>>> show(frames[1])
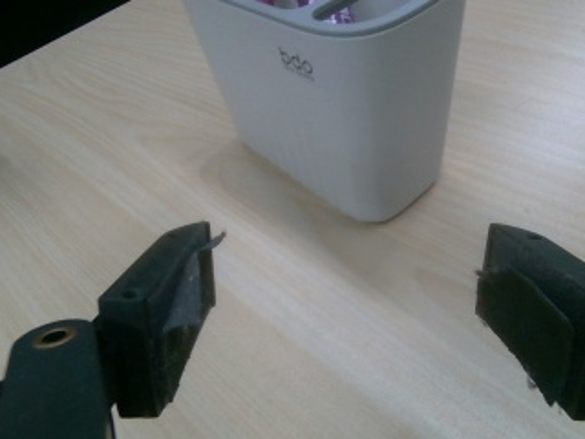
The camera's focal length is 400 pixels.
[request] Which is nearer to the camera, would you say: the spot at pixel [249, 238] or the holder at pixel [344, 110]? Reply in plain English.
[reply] It looks like the holder at pixel [344, 110] is nearer.
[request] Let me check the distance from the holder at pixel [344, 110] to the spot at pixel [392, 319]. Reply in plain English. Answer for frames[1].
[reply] I'd say 10.0 centimetres.
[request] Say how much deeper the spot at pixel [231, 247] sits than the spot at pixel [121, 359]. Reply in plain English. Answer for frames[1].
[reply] Just about 16.7 centimetres.
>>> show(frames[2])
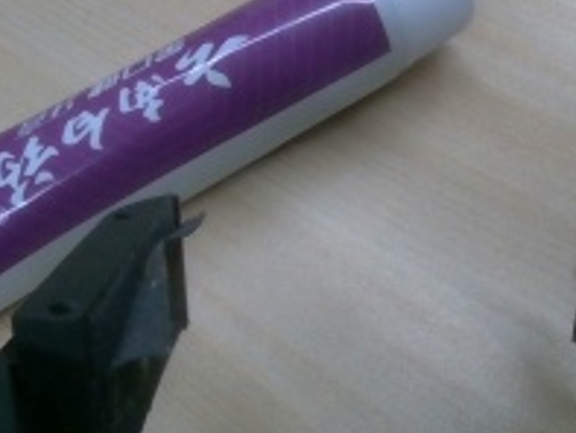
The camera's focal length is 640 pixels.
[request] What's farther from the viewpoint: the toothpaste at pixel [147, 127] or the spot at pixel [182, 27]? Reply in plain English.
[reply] That's the spot at pixel [182, 27].
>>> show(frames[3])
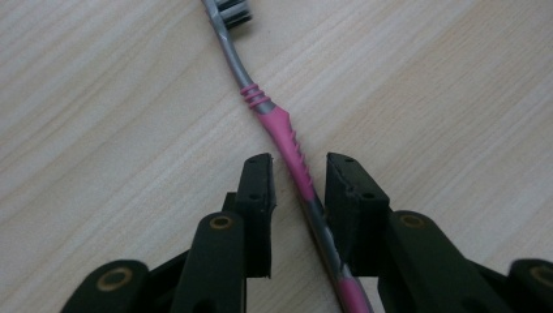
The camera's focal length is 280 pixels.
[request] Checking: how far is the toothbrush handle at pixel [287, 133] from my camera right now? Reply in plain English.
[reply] About 11.4 centimetres from the camera.
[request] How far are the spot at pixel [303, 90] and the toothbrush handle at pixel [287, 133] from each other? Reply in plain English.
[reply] approx 2.1 centimetres
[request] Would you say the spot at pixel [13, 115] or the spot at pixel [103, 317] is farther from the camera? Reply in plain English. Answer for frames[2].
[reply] The more distant is the spot at pixel [13, 115].
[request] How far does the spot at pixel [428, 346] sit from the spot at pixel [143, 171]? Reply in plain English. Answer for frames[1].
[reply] 22.8 centimetres
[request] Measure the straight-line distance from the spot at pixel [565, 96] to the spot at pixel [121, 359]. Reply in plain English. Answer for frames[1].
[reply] 31.0 centimetres
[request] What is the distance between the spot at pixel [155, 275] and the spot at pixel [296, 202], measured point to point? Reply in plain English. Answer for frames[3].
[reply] About 6.5 centimetres.
